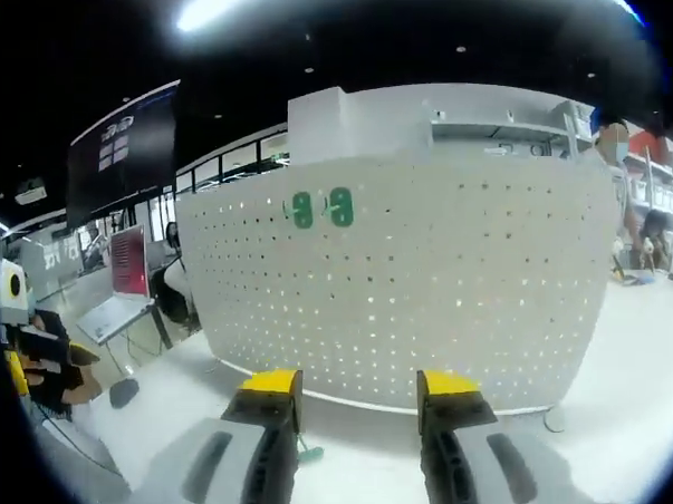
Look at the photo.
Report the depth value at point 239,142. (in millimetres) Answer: 3904
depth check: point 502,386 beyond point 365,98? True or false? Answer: False.
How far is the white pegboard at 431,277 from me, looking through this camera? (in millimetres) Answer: 239
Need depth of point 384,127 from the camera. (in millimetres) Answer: 2504
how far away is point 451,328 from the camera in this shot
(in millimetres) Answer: 242
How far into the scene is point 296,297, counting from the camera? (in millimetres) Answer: 316
